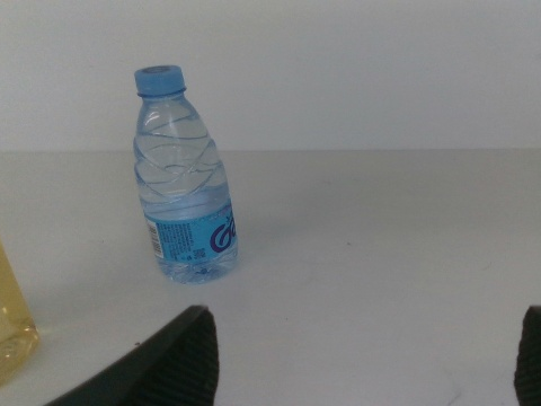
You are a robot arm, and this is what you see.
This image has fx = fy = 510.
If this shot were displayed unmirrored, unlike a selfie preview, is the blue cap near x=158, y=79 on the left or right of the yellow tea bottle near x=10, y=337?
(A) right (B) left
(A)
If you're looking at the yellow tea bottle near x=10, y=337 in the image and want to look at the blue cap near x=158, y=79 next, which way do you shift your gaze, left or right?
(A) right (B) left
(A)
